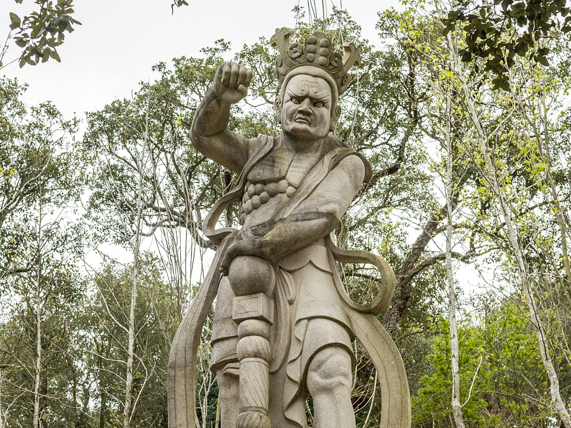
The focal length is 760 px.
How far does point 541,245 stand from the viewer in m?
10.1

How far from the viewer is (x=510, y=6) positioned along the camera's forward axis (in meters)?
5.33

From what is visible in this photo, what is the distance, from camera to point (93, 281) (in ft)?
61.5

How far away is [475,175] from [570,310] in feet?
10.5

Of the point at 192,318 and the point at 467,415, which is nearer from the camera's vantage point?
the point at 192,318

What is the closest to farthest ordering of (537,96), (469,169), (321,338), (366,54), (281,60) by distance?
(321,338), (281,60), (537,96), (469,169), (366,54)

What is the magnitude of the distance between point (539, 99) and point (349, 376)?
26.4 ft

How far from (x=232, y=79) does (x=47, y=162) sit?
12.2m

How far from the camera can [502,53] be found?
5.68m

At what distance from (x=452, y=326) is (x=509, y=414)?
3423 mm

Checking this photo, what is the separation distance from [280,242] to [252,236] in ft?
0.47

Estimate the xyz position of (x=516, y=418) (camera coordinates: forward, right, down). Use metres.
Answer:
(13.05, 3.96, 3.51)

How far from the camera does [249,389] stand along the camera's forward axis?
3.50 meters

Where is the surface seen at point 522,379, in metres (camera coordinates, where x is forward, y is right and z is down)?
(14.10, 4.36, 3.05)

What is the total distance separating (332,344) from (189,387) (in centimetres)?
84

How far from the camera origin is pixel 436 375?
1446 centimetres

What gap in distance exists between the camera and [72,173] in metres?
18.5

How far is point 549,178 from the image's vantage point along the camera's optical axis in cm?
1007

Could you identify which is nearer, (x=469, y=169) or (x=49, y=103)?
(x=469, y=169)

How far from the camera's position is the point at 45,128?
701 inches

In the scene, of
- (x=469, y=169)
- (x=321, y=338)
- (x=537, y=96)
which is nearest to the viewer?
(x=321, y=338)

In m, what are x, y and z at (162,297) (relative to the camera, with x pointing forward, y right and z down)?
(19.56, -3.20, 2.18)
